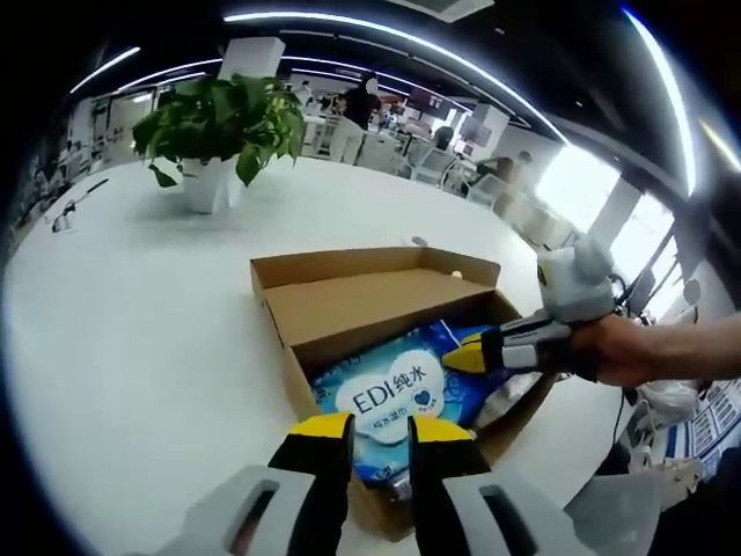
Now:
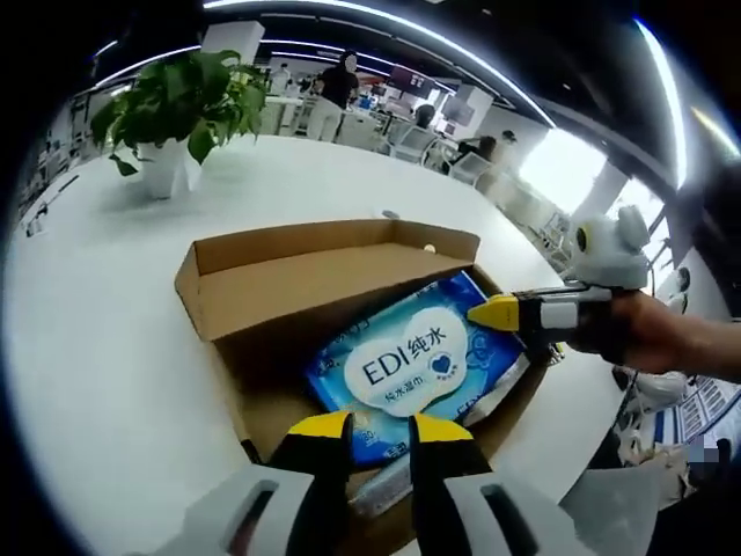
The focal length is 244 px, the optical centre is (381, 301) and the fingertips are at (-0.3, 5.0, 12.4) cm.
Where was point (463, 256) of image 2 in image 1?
[486, 282]
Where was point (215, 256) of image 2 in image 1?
[267, 274]
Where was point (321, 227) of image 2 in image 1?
[360, 253]
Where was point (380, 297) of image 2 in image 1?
[408, 322]
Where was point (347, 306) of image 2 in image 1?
[380, 330]
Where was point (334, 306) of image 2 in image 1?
[371, 328]
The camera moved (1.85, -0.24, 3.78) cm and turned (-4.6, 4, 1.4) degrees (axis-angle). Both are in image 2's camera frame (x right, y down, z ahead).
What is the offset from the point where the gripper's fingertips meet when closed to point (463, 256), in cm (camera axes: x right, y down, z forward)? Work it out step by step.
Match in image 1: (486, 282)
Lens distortion: small
Without the rotation = (486, 282) rotated by (4.6, -4, -1.4) degrees = (467, 261)
Shift in y = 261 - 256 = 5 px, too small to triangulate
Depth by eye ≈ 31.4 cm
Right of the camera ≈ 11.1 cm
Down from the camera ≈ -6.1 cm
Offset = (right, down, depth) - fingertips = (11.1, -6.1, 31.4) - (-0.3, 5.0, 12.4) = (11.4, -11.1, 19.0) cm
Between the fingers? no
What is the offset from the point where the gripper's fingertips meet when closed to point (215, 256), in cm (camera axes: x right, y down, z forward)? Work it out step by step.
Match in image 1: (267, 274)
Lens distortion: too large to triangulate
Depth by eye ≈ 22.1 cm
Right of the camera ≈ -18.3 cm
Down from the camera ≈ -5.0 cm
Offset = (right, down, depth) - fingertips = (-18.3, -5.0, 22.1) - (-0.3, 5.0, 12.4) = (-18.0, -10.0, 9.7) cm
Between the fingers? no
